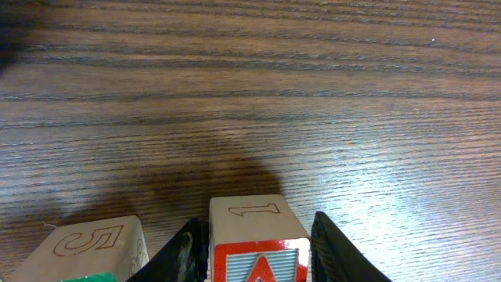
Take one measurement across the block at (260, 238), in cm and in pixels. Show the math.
Real span: about 3.0 cm
Edges: (210, 238), (308, 238)
Apparent span = 308 - 210 = 98 px
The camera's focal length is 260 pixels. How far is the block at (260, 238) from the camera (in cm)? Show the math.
Depth = focal length * real span / apparent span = 260 * 3.0 / 98 = 8.0 cm
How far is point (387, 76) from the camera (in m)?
0.10
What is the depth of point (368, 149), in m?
0.11
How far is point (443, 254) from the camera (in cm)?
13.4
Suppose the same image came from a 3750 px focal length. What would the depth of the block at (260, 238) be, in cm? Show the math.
Depth = focal length * real span / apparent span = 3750 * 3.0 / 98 = 114.8 cm
